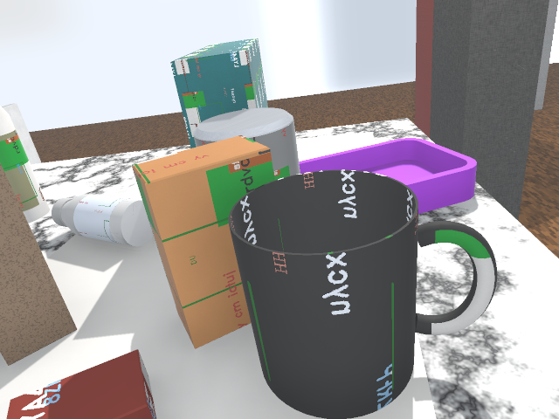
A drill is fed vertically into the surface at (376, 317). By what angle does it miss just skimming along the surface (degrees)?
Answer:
1°
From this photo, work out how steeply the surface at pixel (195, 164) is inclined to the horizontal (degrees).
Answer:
2°
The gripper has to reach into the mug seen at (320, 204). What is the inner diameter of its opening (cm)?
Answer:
8.4 centimetres
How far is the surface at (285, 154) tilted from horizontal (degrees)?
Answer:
90°
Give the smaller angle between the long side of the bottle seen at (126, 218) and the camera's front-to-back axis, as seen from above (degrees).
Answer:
59°
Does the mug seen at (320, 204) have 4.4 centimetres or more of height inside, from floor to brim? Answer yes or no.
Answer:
yes
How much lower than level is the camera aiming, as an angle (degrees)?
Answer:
26°
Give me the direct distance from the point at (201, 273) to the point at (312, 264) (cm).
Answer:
9.6 centimetres
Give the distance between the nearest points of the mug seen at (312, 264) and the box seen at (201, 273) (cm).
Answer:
0.7 centimetres
